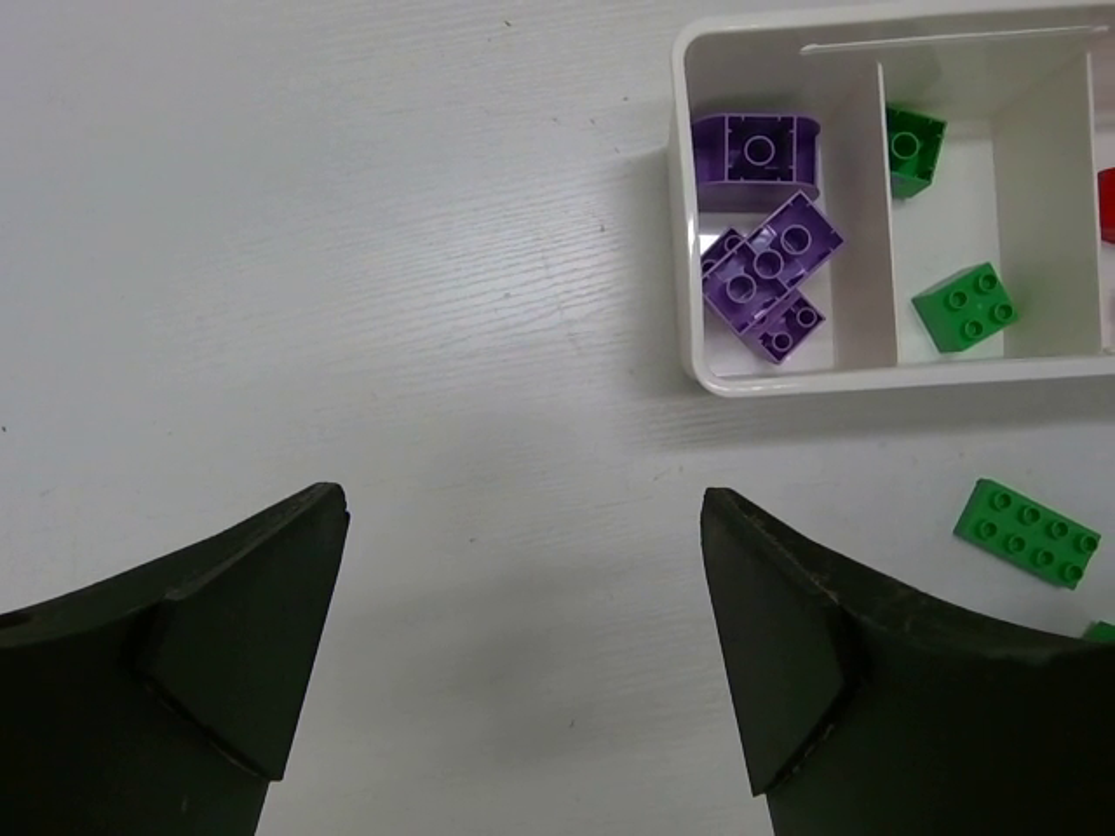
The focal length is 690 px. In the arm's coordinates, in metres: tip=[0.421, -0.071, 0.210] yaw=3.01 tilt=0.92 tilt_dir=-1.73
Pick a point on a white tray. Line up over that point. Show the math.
White tray: at (1004, 74)
Going straight down, the gripper lands at: (522, 471)
Error right in the picture ≈ 0.211 m
Error up in the picture ≈ 0.175 m
Picture right, in the arm's axes = (cos(yaw), sin(yaw)) = (cos(3.01), sin(3.01)) = (-0.991, 0.131)
Picture up, in the arm's axes = (-sin(yaw), cos(yaw)) = (-0.131, -0.991)
Move = error right × picture right + error up × picture up = 0.211 × (-0.991, 0.131) + 0.175 × (-0.131, -0.991) = (-0.232, -0.146) m
New position = tip + move = (0.421, -0.071) + (-0.232, -0.146) = (0.189, -0.217) m
Distance to move = √((-0.232)² + (-0.146)²) = 0.274 m
Lined up already (within 0.02 m)? 0.274 ≥ 0.02, so no
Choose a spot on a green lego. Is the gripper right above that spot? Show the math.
Green lego: at (1000, 521)
Going straight down, the gripper lands at: (522, 471)
Error right in the picture ≈ 0.239 m
Error up in the picture ≈ -0.026 m
Picture right, in the arm's axes = (cos(yaw), sin(yaw)) = (cos(3.01), sin(3.01)) = (-0.991, 0.131)
Picture up, in the arm's axes = (-sin(yaw), cos(yaw)) = (-0.131, -0.991)
Move = error right × picture right + error up × picture up = 0.239 × (-0.991, 0.131) + (-0.026) × (-0.131, -0.991) = (-0.233, 0.057) m
New position = tip + move = (0.421, -0.071) + (-0.233, 0.057) = (0.188, -0.014) m
Distance to move = √((-0.233)² + 0.057²) = 0.240 m
Lined up (within 0.02 m)? 0.240 ≥ 0.02, so no
